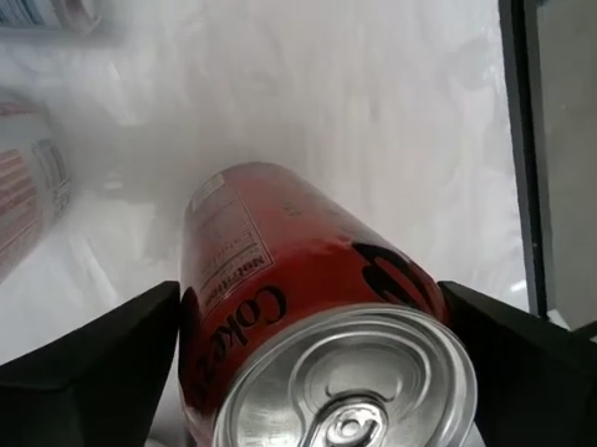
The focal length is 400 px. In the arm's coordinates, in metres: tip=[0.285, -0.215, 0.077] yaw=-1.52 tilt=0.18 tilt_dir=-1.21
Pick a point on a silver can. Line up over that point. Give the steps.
Silver can: pixel (358, 380)
Going straight down, the gripper lands at: (301, 297)
Offset right in the image ≈ 0.003 m
Offset up in the image ≈ -0.002 m
Image right, in the arm's axes = (cos(yaw), sin(yaw)) = (cos(-1.52), sin(-1.52)) = (0.051, -0.999)
Image up, in the arm's axes = (-sin(yaw), cos(yaw)) = (0.999, 0.051)
Move = offset right × image right + offset up × image up = 0.003 × (0.051, -0.999) + (-0.002) × (0.999, 0.051) = (-0.002, -0.003) m
Target = tip + move = (0.285, -0.215) + (-0.002, -0.003) = (0.283, -0.218) m
Distance to move = √((-0.002)² + (-0.003)²) = 0.004 m
Lined up before the move (within 0.02 m)? 0.004 < 0.02, so yes
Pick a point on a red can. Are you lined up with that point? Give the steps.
Red can: pixel (287, 261)
Going straight down, the gripper lands at: (301, 297)
Offset right in the image ≈ -0.009 m
Offset up in the image ≈ 0.019 m
Image right, in the arm's axes = (cos(yaw), sin(yaw)) = (cos(-1.52), sin(-1.52)) = (0.051, -0.999)
Image up, in the arm's axes = (-sin(yaw), cos(yaw)) = (0.999, 0.051)
Move = offset right × image right + offset up × image up = -0.009 × (0.051, -0.999) + 0.019 × (0.999, 0.051) = (0.019, 0.010) m
Target = tip + move = (0.285, -0.215) + (0.019, 0.010) = (0.304, -0.205) m
Distance to move = √(0.019² + 0.010²) = 0.021 m
Lined up (within 0.02 m)? 0.021 ≥ 0.02, so no
